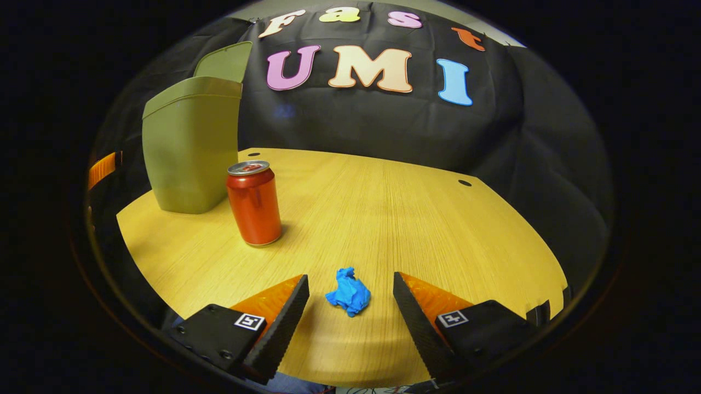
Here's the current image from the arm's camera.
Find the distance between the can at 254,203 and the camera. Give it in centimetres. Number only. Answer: 18.1
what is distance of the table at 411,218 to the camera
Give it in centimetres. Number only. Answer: 32.1
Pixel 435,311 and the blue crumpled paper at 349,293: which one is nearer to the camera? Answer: pixel 435,311
